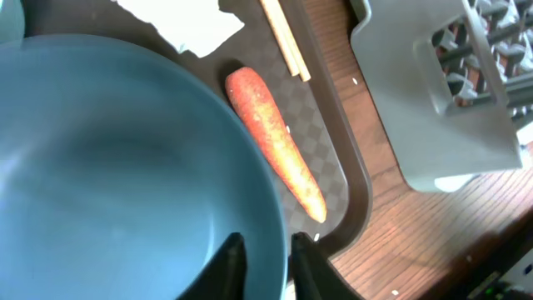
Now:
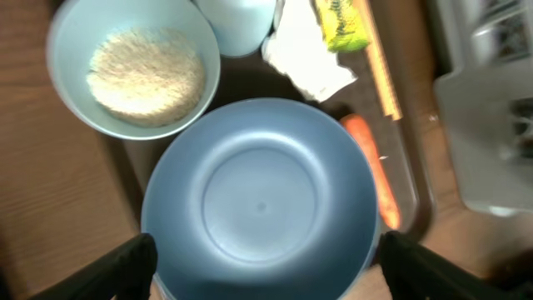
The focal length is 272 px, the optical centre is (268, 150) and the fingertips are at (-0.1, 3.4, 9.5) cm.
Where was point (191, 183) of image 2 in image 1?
out of view
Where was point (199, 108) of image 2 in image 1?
out of view
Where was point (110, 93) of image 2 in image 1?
out of view
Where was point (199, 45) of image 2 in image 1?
out of view
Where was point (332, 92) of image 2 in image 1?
[216, 44]
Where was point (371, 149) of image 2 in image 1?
[271, 110]
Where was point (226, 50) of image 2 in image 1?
out of view
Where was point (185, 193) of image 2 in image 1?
out of view
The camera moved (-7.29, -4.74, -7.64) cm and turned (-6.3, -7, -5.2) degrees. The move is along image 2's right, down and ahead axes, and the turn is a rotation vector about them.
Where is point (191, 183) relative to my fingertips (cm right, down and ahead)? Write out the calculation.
Match in image 1: out of view, so can't triangulate
Depth by eye ≈ 24.6 cm
Right of the camera = (x − centre x) × depth ÷ focal length = (191 − 268) × 24.6 ÷ 272 = -7.0 cm
Down from the camera = (y − centre y) × depth ÷ focal length = (183 − 150) × 24.6 ÷ 272 = 3.0 cm
From the fingertips = (right, down, depth) − fingertips = (-7.0, 3.0, 24.6) − (-0.1, 3.4, 9.5) = (-6.9, -0.4, 15.1) cm
Between the fingers? no
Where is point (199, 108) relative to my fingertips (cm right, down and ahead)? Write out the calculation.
Match in image 1: out of view, so can't triangulate
Depth by eye ≈ 22.9 cm
Right of the camera = (x − centre x) × depth ÷ focal length = (199 − 268) × 22.9 ÷ 272 = -5.8 cm
Down from the camera = (y − centre y) × depth ÷ focal length = (108 − 150) × 22.9 ÷ 272 = -3.5 cm
From the fingertips = (right, down, depth) − fingertips = (-5.8, -3.5, 22.9) − (-0.1, 3.4, 9.5) = (-5.7, -6.9, 13.4) cm
Between the fingers? no
